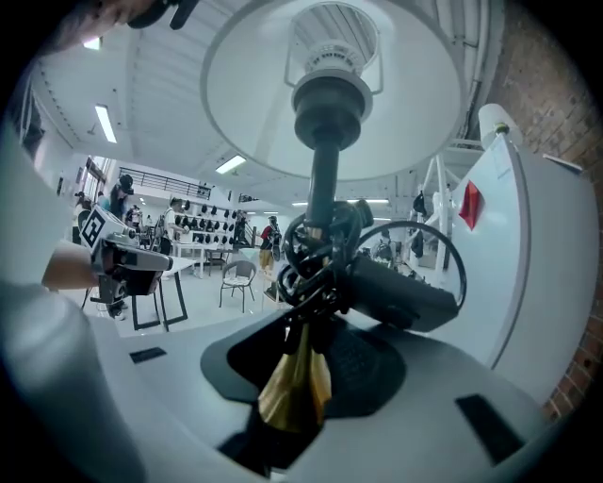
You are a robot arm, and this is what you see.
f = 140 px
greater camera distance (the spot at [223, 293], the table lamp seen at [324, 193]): The spot at [223, 293].
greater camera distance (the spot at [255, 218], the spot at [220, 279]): The spot at [255, 218].
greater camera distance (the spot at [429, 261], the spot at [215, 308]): The spot at [215, 308].
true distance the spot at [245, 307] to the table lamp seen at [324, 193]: 7.8 ft.
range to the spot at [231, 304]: 6.5 ft.
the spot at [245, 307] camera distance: 6.6 ft.
